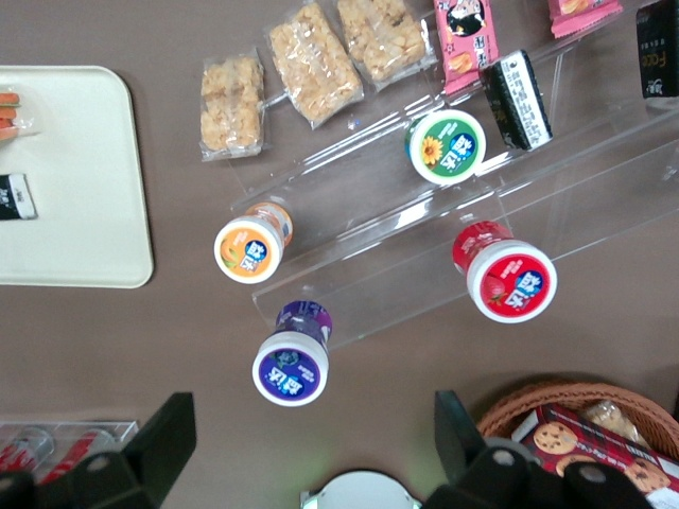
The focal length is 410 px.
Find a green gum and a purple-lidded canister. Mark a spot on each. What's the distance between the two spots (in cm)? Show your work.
Green gum: at (446, 146), depth ≈ 30.2 cm
Purple-lidded canister: at (292, 368), depth ≈ 29.5 cm
Offset in the image plane ≈ 19.8 cm
Depth offset = 30.2 − 29.5 = 0.7 cm
Total distance = √(offset in the image plane² + depth offset²) = √(19.8² + 0.7²) = 19.8 cm
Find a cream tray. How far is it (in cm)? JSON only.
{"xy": [64, 159], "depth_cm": 49.2}
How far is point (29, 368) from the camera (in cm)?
58.6
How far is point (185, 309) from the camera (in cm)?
54.4
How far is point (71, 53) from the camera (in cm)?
45.8
